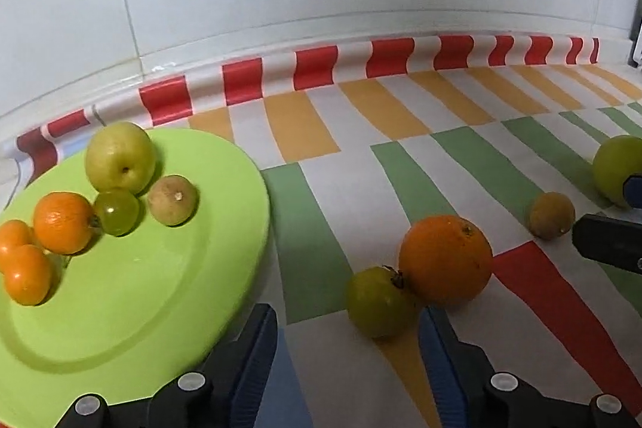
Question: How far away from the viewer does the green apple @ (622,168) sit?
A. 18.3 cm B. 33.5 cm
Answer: A.

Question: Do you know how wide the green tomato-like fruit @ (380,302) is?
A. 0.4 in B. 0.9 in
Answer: B.

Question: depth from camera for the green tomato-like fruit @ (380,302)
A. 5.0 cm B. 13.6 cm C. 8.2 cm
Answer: B.

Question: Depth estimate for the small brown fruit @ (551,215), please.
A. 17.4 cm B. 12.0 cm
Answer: A.

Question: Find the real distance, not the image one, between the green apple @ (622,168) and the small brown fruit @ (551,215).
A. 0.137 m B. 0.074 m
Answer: B.

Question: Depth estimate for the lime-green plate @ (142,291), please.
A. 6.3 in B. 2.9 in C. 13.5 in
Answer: A.

